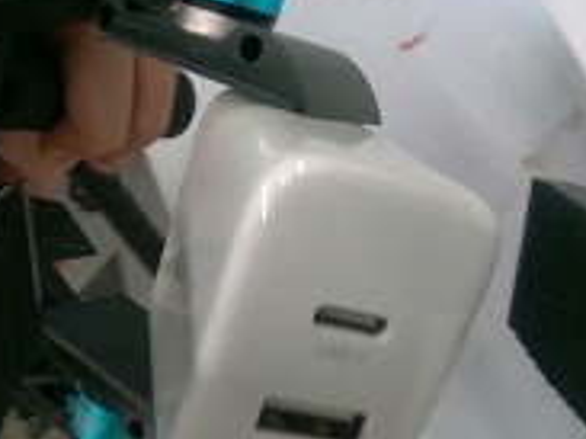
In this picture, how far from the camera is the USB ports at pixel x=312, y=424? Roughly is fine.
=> Maybe 10 centimetres.
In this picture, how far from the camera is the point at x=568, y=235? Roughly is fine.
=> Maybe 10 centimetres.
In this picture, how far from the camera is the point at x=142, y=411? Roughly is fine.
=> Maybe 11 centimetres.
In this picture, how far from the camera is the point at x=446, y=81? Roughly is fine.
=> Maybe 28 centimetres.
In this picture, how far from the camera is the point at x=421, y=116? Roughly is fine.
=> Maybe 28 centimetres.
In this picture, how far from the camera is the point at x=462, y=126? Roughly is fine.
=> Maybe 27 centimetres.
